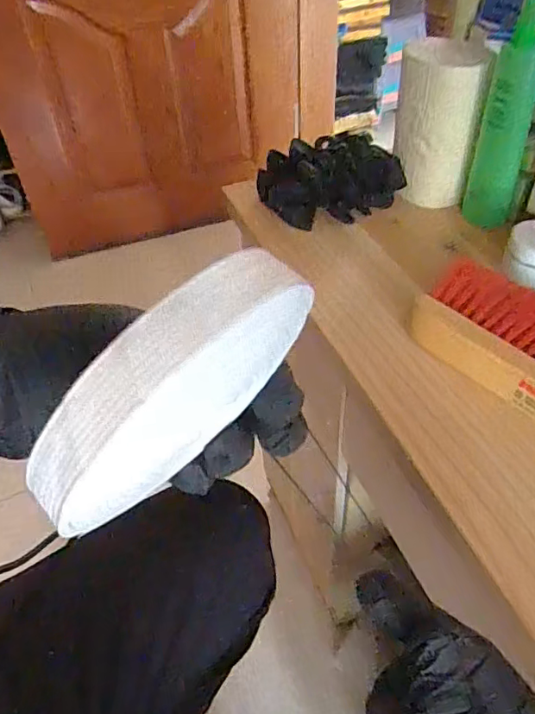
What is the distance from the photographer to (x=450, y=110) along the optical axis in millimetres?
530

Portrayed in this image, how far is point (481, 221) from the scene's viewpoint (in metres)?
0.549

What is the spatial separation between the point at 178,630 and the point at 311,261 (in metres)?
0.357

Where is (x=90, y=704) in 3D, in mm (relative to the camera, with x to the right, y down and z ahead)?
(-132, 258, 411)

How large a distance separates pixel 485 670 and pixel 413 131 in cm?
51.5

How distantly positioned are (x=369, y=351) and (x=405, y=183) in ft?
0.773

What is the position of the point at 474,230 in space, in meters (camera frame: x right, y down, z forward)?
(0.212, -0.129, 0.552)

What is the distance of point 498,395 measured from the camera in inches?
15.24

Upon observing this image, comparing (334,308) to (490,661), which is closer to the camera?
(490,661)

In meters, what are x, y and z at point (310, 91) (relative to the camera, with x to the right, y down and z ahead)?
(0.162, -1.007, 2.042)

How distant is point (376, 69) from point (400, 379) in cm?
205.0

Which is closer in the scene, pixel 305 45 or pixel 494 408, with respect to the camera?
pixel 494 408

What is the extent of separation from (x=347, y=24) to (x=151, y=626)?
84.21 inches

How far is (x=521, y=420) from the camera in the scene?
0.376 metres

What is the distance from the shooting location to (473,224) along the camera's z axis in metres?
0.556

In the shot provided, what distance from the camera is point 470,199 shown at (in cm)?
55.1

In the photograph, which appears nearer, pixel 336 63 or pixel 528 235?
pixel 528 235

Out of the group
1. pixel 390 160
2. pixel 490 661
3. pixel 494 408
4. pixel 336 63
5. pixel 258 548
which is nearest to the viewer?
pixel 490 661

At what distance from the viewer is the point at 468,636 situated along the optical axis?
0.638ft

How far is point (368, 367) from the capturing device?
455mm

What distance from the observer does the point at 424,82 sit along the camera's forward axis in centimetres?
53.4

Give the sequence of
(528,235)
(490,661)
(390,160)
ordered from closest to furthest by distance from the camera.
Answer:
(490,661)
(528,235)
(390,160)

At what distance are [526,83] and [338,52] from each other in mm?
1854
